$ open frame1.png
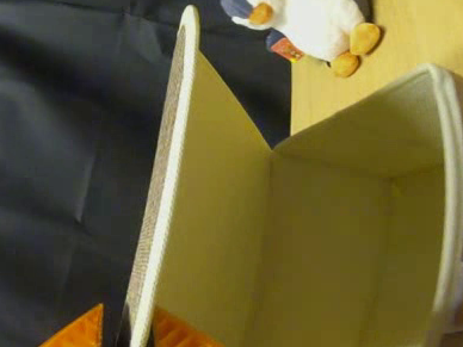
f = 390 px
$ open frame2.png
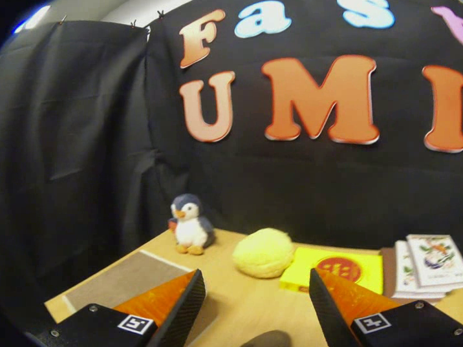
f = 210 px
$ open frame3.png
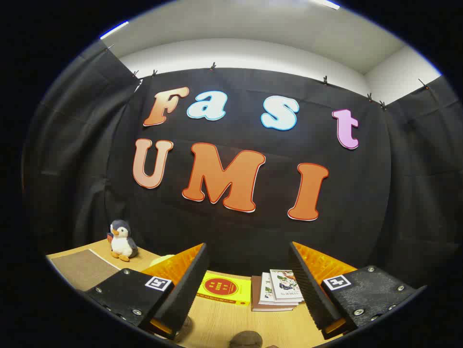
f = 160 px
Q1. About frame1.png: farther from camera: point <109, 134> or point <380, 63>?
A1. point <109, 134>

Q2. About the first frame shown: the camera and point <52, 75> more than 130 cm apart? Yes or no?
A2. no

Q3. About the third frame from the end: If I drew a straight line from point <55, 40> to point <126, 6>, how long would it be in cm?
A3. 21.8 cm

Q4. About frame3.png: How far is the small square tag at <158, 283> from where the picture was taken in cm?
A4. 6.4 cm

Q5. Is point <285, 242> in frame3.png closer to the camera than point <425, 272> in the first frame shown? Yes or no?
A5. no

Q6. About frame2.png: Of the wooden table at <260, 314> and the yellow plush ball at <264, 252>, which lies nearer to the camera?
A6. the wooden table

